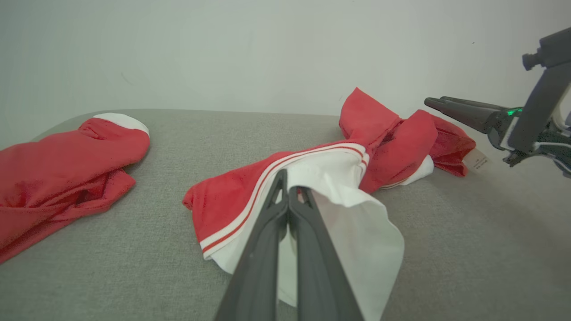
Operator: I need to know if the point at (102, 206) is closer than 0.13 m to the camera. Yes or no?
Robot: No.
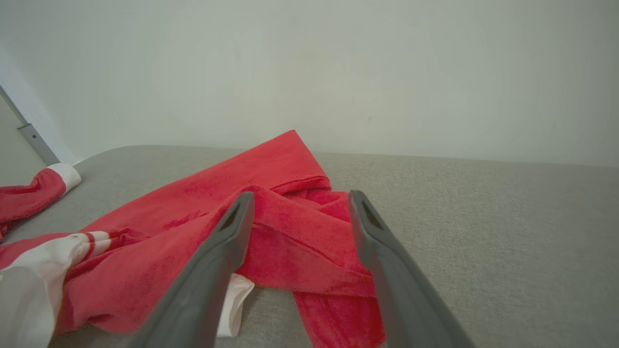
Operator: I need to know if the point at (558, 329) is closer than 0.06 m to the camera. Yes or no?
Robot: No.
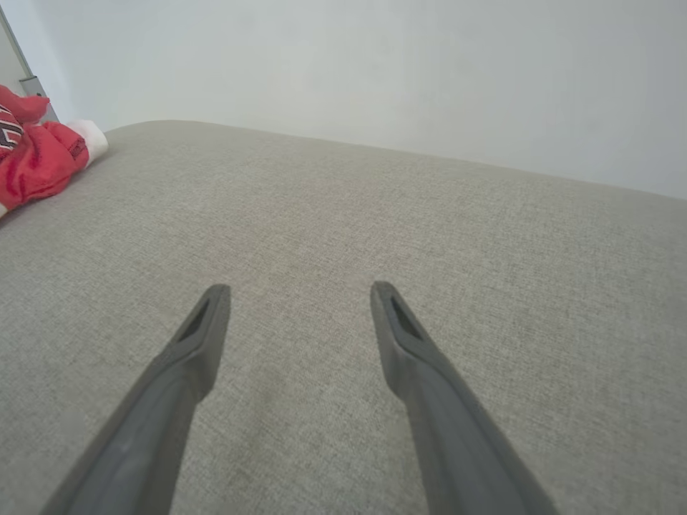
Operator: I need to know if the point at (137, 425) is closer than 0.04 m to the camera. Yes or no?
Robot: No.
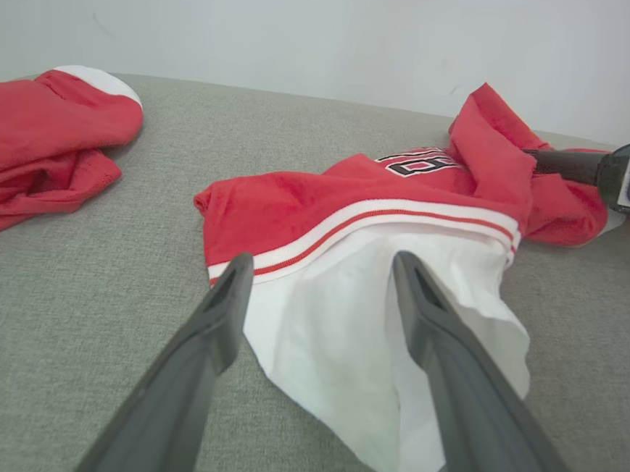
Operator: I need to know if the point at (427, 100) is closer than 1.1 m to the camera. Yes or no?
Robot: Yes.
